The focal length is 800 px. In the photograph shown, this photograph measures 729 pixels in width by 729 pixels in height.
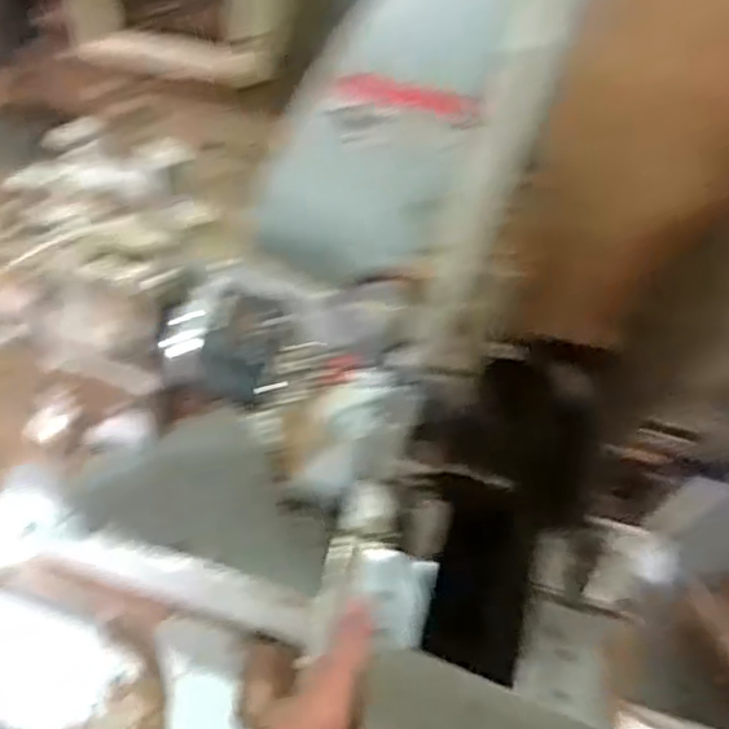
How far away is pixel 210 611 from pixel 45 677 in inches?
8.83

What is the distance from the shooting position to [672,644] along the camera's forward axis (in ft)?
2.730

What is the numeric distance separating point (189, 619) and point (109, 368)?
0.930ft

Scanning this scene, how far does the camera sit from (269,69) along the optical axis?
6.140 ft

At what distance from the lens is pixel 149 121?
1906 mm

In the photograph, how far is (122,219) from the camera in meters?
0.716

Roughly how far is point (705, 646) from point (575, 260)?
0.391m

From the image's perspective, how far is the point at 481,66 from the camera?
71.0 centimetres

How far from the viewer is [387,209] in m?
0.862

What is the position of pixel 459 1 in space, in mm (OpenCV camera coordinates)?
(64, -284, 695)

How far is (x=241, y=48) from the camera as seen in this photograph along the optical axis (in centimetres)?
183.8

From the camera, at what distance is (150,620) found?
821 mm

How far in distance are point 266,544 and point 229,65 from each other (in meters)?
1.309

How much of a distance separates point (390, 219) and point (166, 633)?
19.47 inches

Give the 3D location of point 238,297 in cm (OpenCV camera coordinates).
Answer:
(-12.1, -6.0, 73.6)

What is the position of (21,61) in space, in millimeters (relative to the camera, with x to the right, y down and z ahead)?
(-815, -712, 1819)

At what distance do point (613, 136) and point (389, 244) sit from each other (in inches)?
9.62

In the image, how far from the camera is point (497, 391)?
115.1 centimetres
